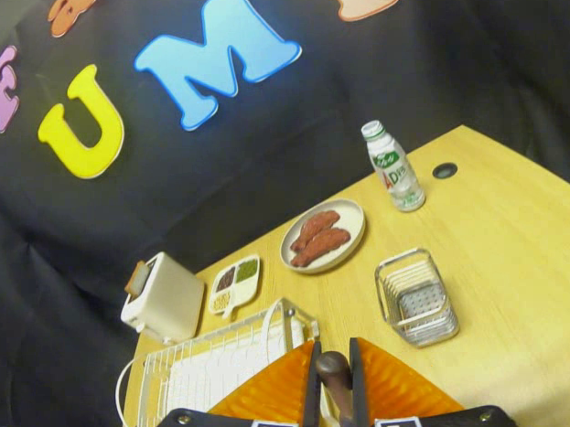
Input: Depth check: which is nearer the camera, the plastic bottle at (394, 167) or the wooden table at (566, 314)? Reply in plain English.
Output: Between the plastic bottle at (394, 167) and the wooden table at (566, 314), the lens is nearest to the wooden table.
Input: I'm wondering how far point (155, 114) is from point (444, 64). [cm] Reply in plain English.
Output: The real-world distance between point (444, 64) and point (155, 114) is approximately 71.2 cm.
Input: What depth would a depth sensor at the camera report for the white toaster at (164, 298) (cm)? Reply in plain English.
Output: The camera depth at the white toaster at (164, 298) is 62.2 cm.
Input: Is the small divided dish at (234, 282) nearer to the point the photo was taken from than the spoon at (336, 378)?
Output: No
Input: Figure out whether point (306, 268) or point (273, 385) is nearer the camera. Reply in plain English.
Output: From the camera's viewpoint, the closer of point (273, 385) and point (306, 268) is point (273, 385).
